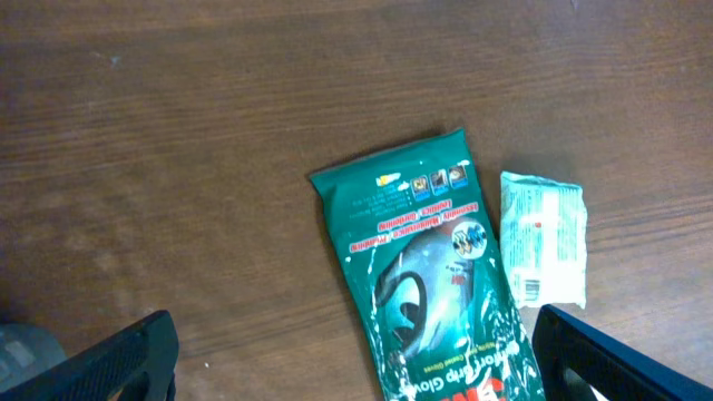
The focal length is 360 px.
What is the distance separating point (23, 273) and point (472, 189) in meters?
0.357

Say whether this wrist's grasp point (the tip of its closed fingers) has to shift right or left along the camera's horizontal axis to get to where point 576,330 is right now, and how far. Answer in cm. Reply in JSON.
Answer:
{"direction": "right", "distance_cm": 4.9}

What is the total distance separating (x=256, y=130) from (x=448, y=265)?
197mm

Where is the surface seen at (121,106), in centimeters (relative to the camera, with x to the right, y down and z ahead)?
(-18.8, -7.6, 28.6)

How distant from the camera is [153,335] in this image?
0.277 feet

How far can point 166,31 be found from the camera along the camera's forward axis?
11.69 inches

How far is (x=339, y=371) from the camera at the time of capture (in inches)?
11.88

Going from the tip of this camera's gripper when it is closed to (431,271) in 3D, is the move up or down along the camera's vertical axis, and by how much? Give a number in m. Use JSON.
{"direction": "down", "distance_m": 0.025}

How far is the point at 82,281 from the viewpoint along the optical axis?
0.896 feet

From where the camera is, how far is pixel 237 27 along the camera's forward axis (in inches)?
12.15

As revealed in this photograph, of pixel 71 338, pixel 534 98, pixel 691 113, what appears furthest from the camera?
pixel 691 113

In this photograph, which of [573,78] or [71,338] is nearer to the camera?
[71,338]

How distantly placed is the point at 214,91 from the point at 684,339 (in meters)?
0.508

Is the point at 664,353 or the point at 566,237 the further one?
the point at 664,353

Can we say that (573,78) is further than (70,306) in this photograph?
Yes

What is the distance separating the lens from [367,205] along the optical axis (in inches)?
11.71

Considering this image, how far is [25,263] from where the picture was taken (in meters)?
0.267

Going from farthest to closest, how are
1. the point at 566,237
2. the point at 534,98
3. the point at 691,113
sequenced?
the point at 691,113 → the point at 534,98 → the point at 566,237

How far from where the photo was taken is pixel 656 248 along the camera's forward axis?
1.191ft

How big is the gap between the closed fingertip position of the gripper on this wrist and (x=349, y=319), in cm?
22.1

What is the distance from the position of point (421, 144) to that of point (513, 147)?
9.7cm

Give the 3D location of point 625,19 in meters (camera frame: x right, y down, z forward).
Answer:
(0.283, -0.192, 0.378)

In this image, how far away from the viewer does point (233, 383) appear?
0.287 metres

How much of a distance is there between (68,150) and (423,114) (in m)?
0.292

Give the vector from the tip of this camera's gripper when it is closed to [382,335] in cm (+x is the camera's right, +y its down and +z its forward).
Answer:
(2.1, 7.7, 20.1)

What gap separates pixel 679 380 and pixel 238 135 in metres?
0.296

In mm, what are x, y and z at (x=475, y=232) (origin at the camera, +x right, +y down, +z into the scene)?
(101, 27, 310)
